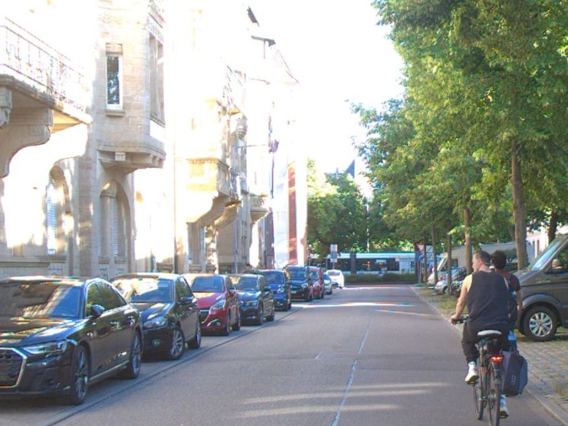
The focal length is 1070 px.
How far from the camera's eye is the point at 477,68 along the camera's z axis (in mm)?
25714

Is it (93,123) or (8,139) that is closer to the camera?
(8,139)

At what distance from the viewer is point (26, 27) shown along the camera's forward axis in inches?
900

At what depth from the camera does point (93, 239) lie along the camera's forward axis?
27.4 m

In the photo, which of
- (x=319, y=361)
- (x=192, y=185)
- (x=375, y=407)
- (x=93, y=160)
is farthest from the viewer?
(x=192, y=185)

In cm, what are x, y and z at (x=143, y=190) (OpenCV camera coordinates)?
(-433, -65, 3423)

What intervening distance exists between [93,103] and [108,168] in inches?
76.7

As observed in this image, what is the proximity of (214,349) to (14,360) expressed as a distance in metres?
9.49

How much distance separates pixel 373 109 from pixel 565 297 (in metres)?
17.4

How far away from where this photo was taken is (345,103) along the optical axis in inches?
1485

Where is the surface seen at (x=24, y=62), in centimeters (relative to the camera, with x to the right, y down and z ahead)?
(-520, -290, 2273)

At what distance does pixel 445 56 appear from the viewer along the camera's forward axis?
24137 mm

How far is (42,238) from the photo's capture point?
929 inches

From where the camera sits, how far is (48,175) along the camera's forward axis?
76.1 ft

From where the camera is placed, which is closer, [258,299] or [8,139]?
[8,139]

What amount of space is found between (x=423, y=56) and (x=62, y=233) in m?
9.51

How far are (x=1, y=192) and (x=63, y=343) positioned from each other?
28.8 ft

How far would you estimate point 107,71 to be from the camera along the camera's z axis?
93.8 feet

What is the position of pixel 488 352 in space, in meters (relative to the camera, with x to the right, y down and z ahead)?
(2.10, 1.37, 10.87)

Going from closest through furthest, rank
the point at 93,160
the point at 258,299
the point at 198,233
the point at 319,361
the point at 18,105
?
1. the point at 319,361
2. the point at 18,105
3. the point at 93,160
4. the point at 258,299
5. the point at 198,233

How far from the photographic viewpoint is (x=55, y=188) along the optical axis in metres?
26.4

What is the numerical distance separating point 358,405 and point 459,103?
14134mm

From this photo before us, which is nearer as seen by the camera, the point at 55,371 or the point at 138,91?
the point at 55,371
